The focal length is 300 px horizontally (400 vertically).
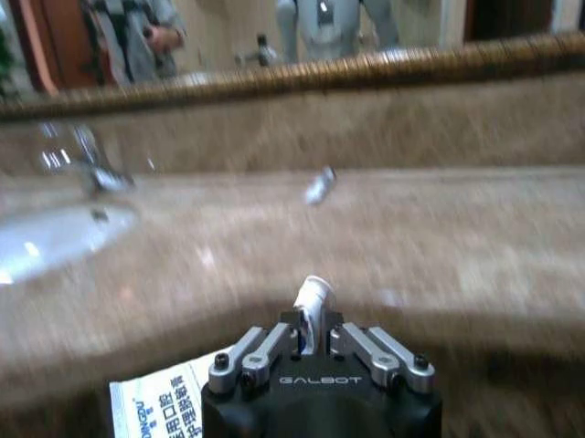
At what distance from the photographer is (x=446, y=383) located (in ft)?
1.016

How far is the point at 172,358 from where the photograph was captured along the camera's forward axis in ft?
1.106
